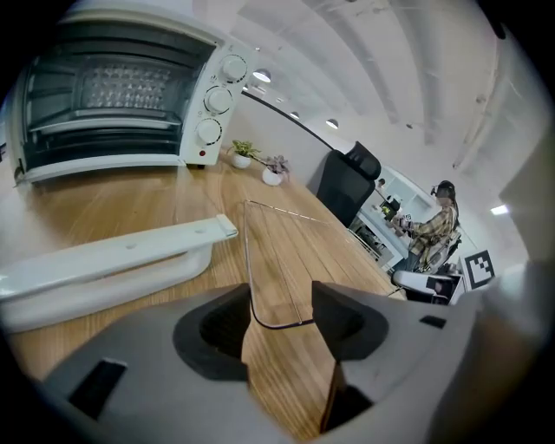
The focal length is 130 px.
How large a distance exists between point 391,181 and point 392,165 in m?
0.682

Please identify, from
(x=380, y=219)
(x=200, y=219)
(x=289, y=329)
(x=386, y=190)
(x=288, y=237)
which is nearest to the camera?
(x=289, y=329)

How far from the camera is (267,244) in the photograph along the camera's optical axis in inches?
7.76

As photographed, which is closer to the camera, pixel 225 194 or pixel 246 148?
pixel 225 194

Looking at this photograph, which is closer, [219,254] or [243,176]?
[219,254]

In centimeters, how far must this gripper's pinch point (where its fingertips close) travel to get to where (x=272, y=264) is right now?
6.4

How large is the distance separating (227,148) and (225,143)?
0.028 m

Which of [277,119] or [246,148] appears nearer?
[246,148]

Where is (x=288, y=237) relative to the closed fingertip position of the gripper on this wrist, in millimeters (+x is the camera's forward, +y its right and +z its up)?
(126, 7, 22)

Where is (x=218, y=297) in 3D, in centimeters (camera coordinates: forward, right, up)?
(6.4, -3.5, -4.4)

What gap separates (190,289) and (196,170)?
0.258 metres

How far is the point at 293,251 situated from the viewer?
0.211 m

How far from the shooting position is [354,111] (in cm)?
379.5

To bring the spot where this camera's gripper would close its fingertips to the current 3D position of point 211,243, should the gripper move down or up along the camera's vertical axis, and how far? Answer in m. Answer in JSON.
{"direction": "up", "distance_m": 0.035}

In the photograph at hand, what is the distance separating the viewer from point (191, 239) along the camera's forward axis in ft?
0.279

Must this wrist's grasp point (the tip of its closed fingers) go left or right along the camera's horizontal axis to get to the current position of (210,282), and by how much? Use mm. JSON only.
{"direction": "left", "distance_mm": 78}

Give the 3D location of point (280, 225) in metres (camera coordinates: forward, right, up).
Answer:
(0.253, 0.001, -0.010)

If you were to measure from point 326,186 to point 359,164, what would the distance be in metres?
0.308

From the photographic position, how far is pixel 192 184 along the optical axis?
0.704 feet

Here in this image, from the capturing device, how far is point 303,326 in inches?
4.73

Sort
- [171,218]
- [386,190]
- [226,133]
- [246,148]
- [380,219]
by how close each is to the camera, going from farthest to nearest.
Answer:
[386,190]
[380,219]
[226,133]
[246,148]
[171,218]

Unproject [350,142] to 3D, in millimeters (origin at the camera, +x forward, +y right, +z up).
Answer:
(4482, 2876, 3148)

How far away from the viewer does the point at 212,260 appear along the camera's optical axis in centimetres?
13.4

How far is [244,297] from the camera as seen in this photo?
0.075 m

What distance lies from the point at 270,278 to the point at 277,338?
0.222ft

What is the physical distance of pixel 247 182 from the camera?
1.080 feet

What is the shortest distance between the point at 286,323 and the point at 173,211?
0.199 metres
